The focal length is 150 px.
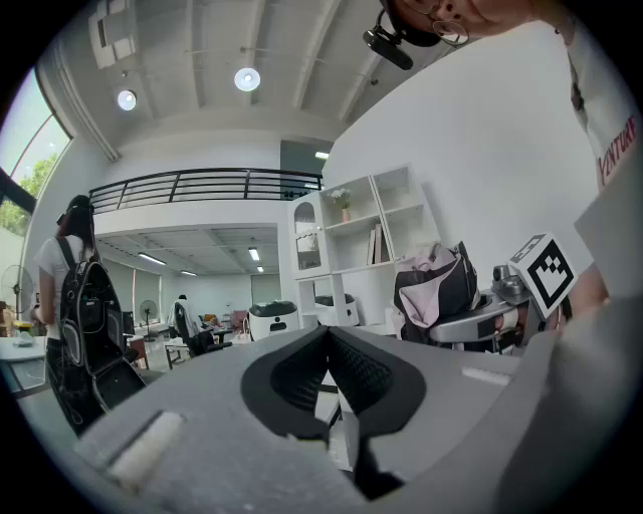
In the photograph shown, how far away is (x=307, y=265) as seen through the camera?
3.576 feet

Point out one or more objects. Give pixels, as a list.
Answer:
- bag (435,288)

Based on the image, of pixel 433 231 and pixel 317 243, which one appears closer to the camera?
pixel 433 231

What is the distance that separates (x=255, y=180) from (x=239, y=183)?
1.103 ft

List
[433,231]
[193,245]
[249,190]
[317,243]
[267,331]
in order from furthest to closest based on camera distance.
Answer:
[193,245] > [249,190] > [267,331] > [317,243] > [433,231]

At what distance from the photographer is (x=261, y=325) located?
1390mm

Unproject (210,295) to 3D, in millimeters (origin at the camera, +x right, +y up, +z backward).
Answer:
(-4565, -1661, -5181)

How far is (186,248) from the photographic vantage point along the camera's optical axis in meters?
3.382

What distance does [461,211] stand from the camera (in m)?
0.682

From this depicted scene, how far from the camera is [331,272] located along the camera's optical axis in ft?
3.314

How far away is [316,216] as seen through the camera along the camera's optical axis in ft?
3.641

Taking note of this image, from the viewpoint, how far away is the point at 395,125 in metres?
1.133

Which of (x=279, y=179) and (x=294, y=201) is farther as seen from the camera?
(x=279, y=179)

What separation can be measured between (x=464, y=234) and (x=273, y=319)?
5.611ft

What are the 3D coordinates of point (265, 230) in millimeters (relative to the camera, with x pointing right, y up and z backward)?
(-1318, 555, -3302)

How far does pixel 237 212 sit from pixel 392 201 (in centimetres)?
236.0

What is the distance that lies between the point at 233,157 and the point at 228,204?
1.448 meters

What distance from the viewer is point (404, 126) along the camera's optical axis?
1.033 meters
